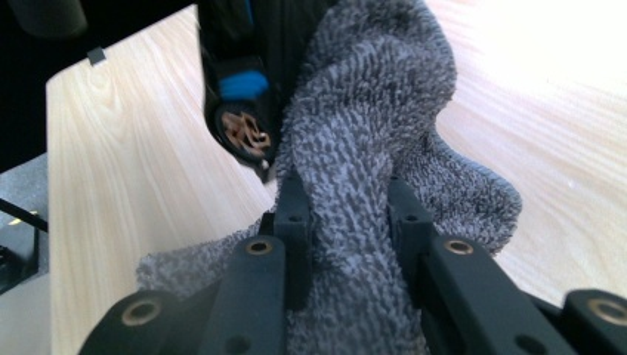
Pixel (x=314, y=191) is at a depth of 8.0 centimeters.
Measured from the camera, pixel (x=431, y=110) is 9.0 centimeters away.
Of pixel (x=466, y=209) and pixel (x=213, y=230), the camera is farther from pixel (x=213, y=230).
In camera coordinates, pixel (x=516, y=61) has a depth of 23.4 centimeters.
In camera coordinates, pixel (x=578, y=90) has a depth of 20.4 centimeters.
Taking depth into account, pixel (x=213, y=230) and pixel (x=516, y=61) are 24.6 centimeters apart.
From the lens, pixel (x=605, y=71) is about 20.9 centimeters away.
